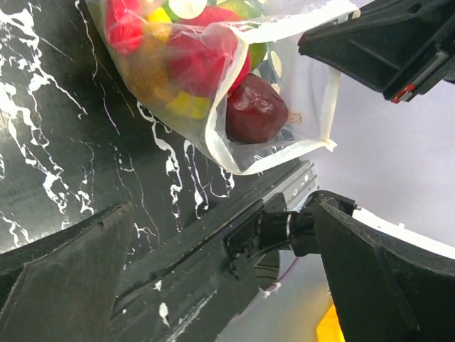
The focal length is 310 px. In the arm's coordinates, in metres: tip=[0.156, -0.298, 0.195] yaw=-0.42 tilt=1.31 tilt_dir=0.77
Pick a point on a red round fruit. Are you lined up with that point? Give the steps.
Red round fruit: pixel (257, 108)
Spot straight below the gripper: (46, 226)
Error right in the picture ≈ 0.103 m
Error up in the picture ≈ 0.104 m
Picture right, in the arm's axes = (cos(yaw), sin(yaw)) = (cos(-0.42), sin(-0.42)) = (0.913, -0.408)
Picture up, in the arm's axes = (-sin(yaw), cos(yaw)) = (0.408, 0.913)
Move = error right × picture right + error up × picture up = 0.103 × (0.913, -0.408) + 0.104 × (0.408, 0.913) = (0.136, 0.053) m
Target = tip + move = (0.156, -0.298) + (0.136, 0.053) = (0.292, -0.245) m
Length of the move = √(0.136² + 0.053²) = 0.146 m
Lined up (within 0.02 m)? 0.146 ≥ 0.02, so no
